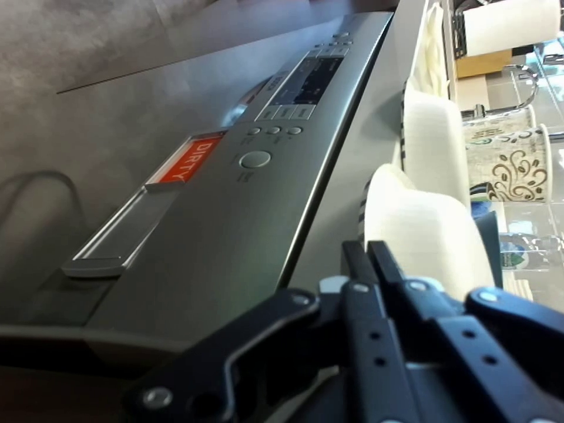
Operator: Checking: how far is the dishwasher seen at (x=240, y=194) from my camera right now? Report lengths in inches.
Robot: 10.7 inches
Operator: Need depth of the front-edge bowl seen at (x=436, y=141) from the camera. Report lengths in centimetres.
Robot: 29.1 centimetres
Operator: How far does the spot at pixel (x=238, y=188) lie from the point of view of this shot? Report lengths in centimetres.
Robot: 27.7 centimetres
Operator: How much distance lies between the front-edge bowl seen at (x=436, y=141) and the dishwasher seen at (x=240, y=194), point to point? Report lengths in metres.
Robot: 0.137 metres
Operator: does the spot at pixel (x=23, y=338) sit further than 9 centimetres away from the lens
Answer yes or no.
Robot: yes
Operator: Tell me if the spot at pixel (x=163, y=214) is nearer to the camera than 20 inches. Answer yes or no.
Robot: yes
